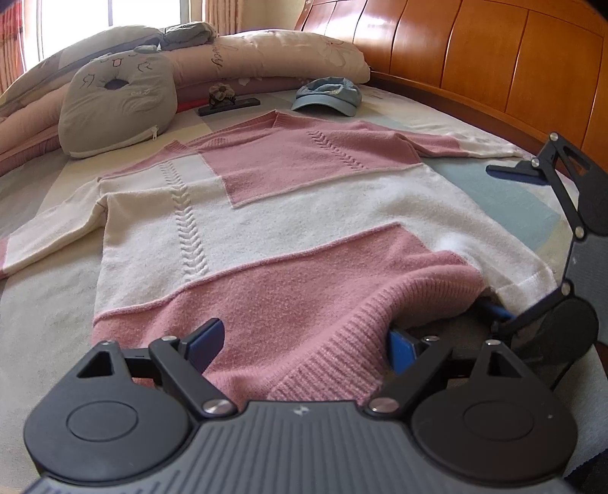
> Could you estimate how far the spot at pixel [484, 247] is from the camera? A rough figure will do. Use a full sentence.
From the lens, the spot at pixel [484, 247] is about 24 cm away.
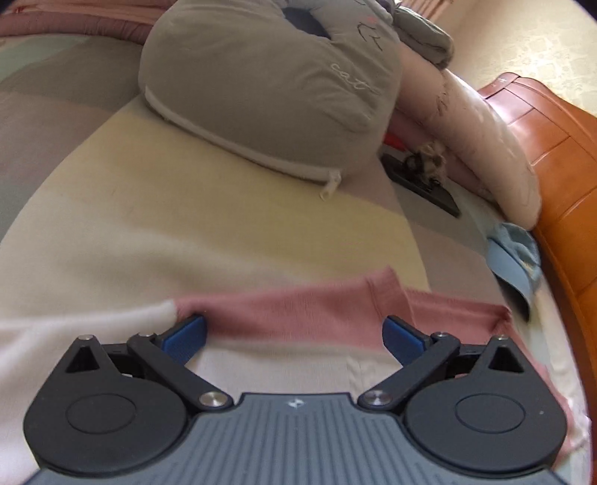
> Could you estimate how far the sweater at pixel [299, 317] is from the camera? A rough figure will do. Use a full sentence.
From the lens, the sweater at pixel [299, 317] is about 16 cm away.
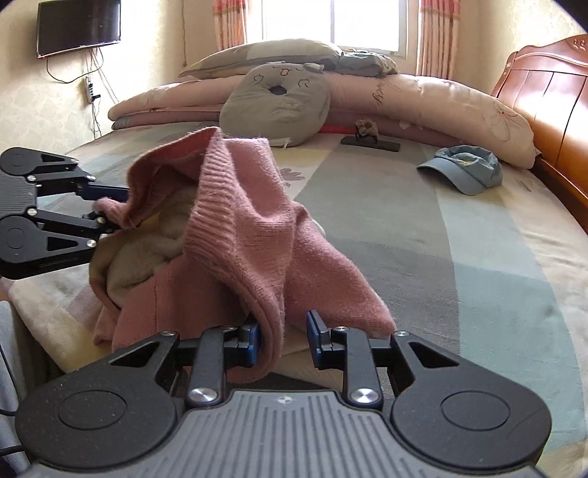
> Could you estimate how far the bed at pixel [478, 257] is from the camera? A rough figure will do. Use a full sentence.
From the lens, the bed at pixel [478, 257] is about 30 cm away.
